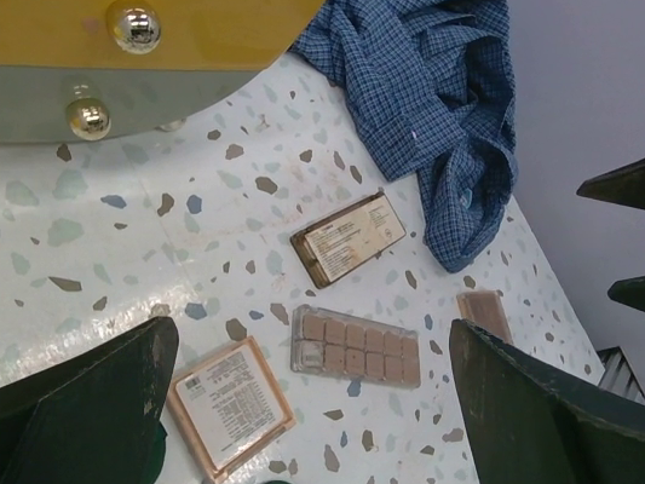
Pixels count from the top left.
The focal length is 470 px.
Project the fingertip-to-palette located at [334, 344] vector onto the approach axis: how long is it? Approximately 11.5 centimetres
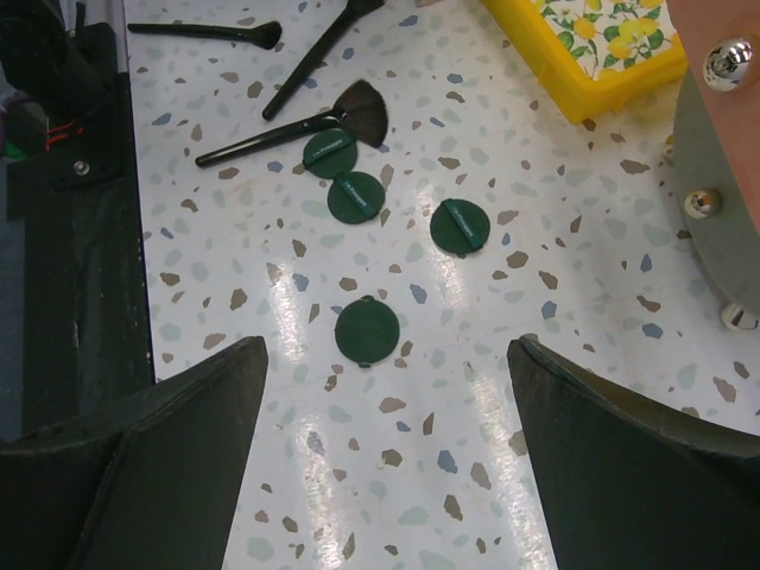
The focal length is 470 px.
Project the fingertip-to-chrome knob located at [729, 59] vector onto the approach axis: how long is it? Approximately 12.1 centimetres
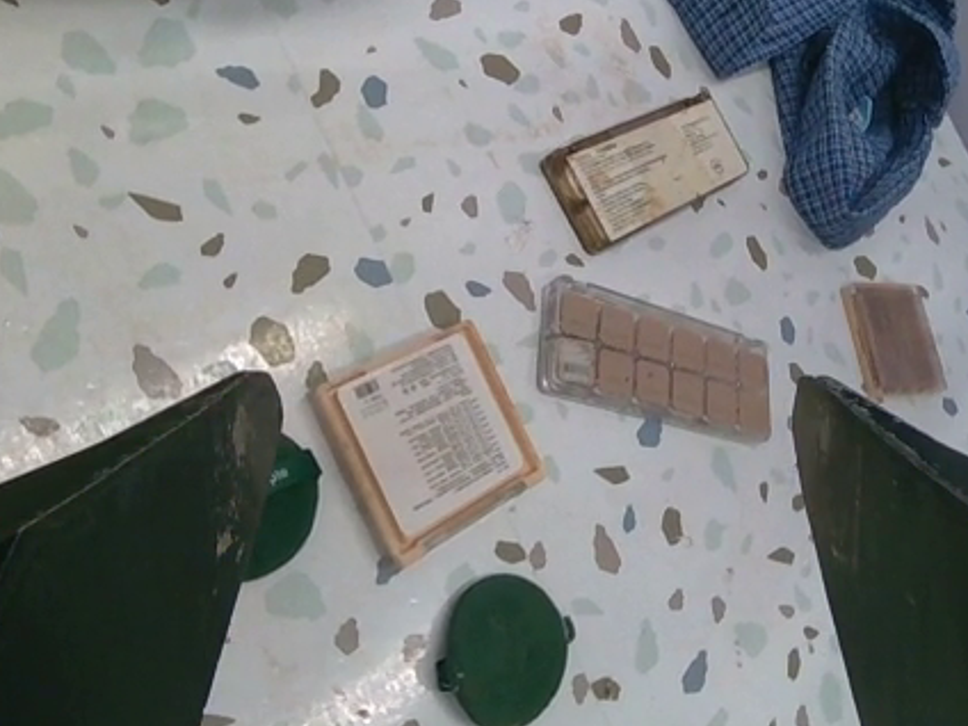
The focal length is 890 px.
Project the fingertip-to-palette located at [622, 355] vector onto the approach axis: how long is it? Approximately 14.8 centimetres
